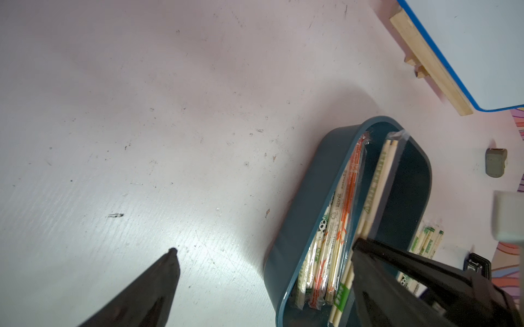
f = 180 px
Pushing the easel rightward: does that bring it nearer the image centre?
A) yes B) no
B) no

With scissors working up from the picture's bottom, which of the easel or the green triangle sign do they reach first?
A) the green triangle sign B) the easel
A) the green triangle sign

Is the green triangle sign more or less of a hazard to an arm working on the right side of the view than to one on the left?
A) less B) more
B) more

Quick one, camera's view: which side of the green triangle sign is farther from the gripper, left or right?
A) left B) right
B) right

Picture a shutter sliding down over the image from the top. Which gets covered first: the easel or the green triangle sign?
A) the green triangle sign B) the easel
B) the easel

To centre the easel in the photo, should the camera be panned right or left?
A) left B) right
B) right

